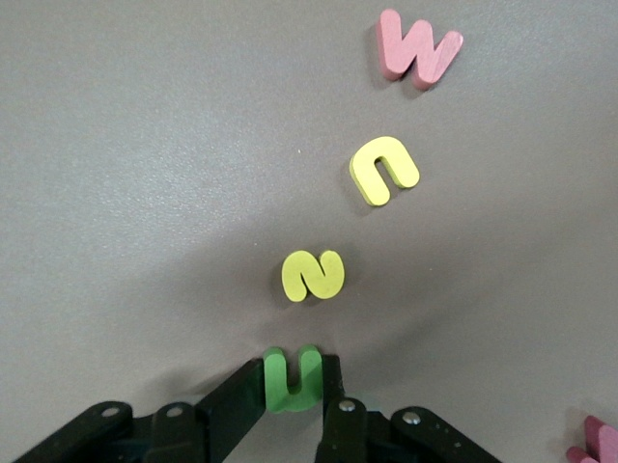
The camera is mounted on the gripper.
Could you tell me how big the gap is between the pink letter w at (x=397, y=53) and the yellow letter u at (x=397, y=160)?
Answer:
around 0.9 inches
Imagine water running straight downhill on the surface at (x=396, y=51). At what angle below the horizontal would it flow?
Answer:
around 1 deg
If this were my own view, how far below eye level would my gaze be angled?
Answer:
around 83 deg
